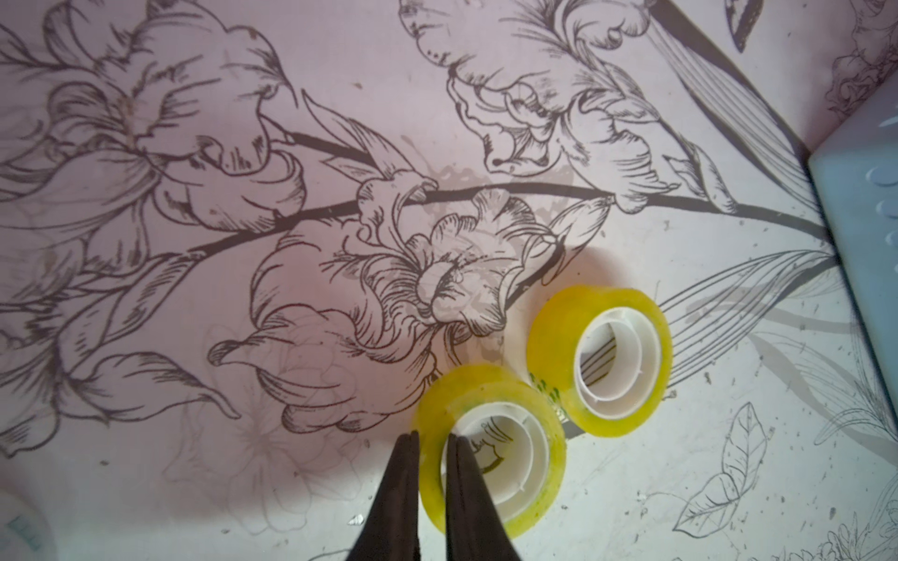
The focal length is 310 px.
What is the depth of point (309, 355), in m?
0.096
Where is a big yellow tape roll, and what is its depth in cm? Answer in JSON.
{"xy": [600, 349], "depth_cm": 12.4}
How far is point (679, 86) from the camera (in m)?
0.128
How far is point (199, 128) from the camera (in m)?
0.086
